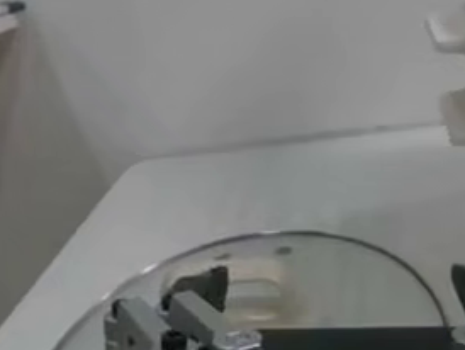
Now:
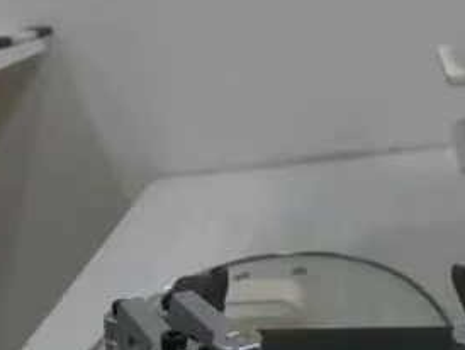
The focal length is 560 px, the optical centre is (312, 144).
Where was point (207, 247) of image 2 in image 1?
[189, 228]
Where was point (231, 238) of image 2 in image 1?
[213, 219]
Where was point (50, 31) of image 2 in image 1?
[22, 6]
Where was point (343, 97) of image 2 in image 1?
[328, 74]
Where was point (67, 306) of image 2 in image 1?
[42, 289]
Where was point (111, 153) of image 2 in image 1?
[89, 133]
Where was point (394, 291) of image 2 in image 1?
[380, 269]
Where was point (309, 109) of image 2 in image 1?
[293, 86]
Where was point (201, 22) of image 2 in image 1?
out of view
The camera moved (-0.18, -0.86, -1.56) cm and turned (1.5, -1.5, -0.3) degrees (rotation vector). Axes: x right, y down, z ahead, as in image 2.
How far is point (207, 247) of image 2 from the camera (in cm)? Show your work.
In image 1: (189, 228)
Lens distortion: small
Corrected for the turn = (189, 228) rotated by (-1.5, 1.5, 0.3) degrees = (203, 242)
Shift in y = 242 - 247 = -5 px, too small to triangulate
Depth by eye ≈ 57.0 cm
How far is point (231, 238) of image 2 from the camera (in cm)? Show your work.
In image 1: (213, 219)
Lens distortion: small
Corrected for the turn = (213, 219) rotated by (-1.5, 1.5, 0.3) degrees = (227, 233)
Shift in y = 233 - 238 = -5 px, too small to triangulate
Depth by eye ≈ 57.7 cm
